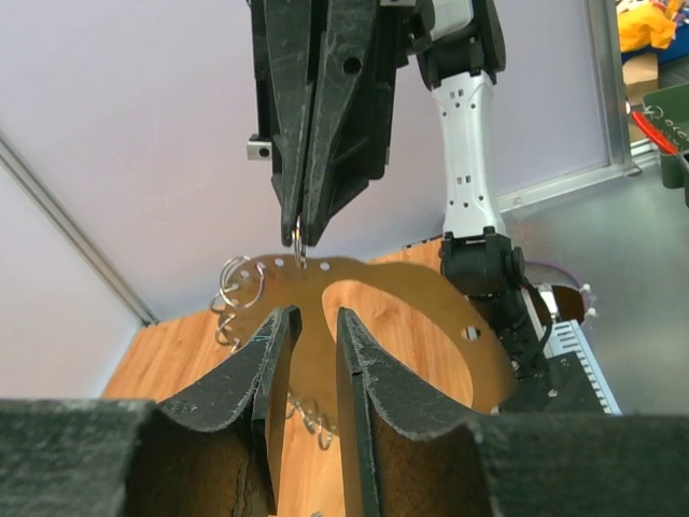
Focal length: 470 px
Does the spot at pixel (666, 372) sit beyond the 0.3 m mark from the camera?
yes
Depth order question: does the spot at pixel (205, 257) come after the spot at pixel (623, 351) going away from the camera?
yes
Next: depth of the spot at pixel (440, 107) minus depth of the spot at pixel (73, 420). Use metres. Tell me briefly.
It's 0.530 m deeper.
By how much does the camera's distance to the spot at pixel (676, 35) exceed its distance to the spot at pixel (120, 107)? Use metres. Tell me briefly.
My estimate is 1.880 m.
Could you work out the distance between the spot at pixel (205, 257) and the spot at pixel (666, 372)? Use metres. Tell me briefly.
Roughly 0.808 m in a straight line.
